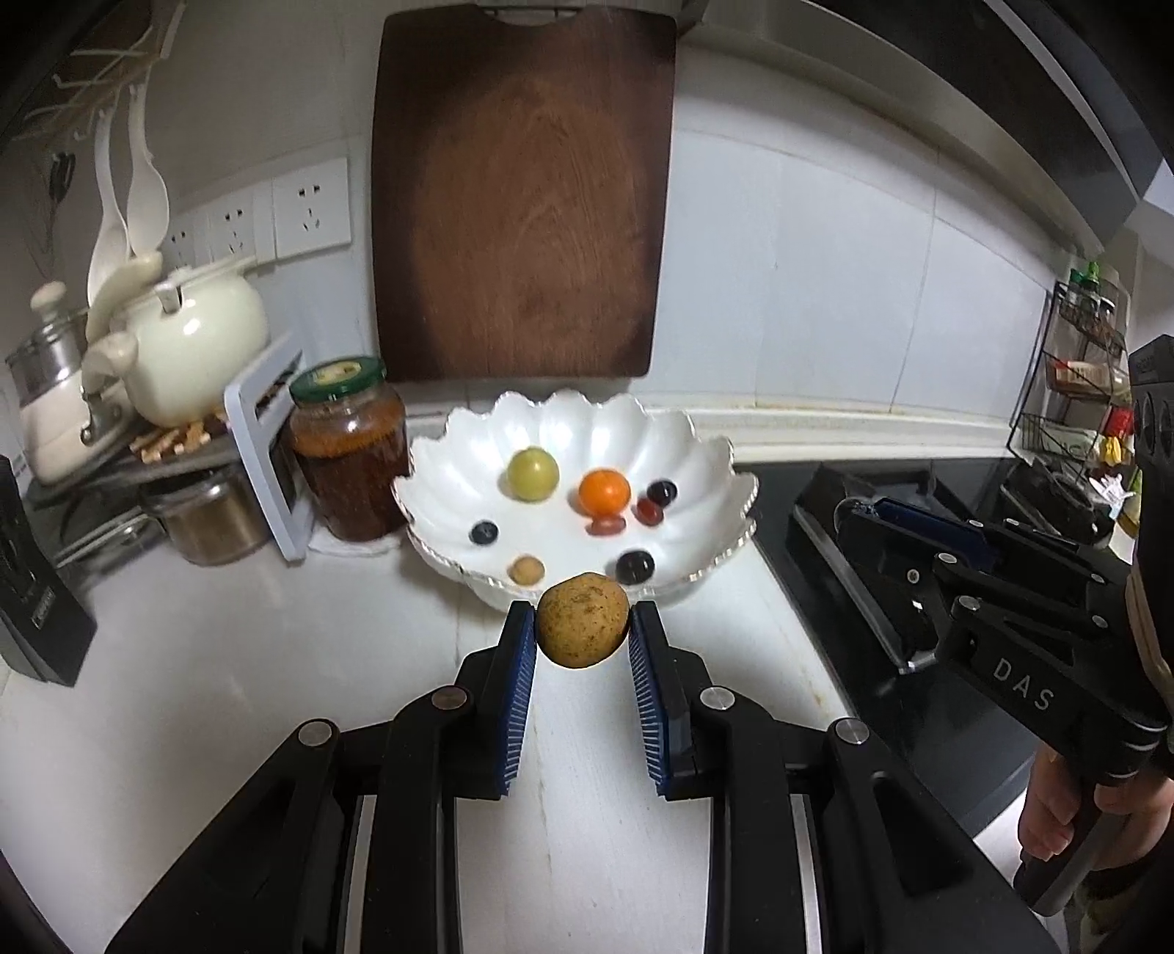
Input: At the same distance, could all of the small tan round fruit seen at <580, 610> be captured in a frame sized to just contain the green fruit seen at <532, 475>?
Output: yes
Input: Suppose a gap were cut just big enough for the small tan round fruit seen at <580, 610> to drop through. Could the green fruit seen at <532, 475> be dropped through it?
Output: no
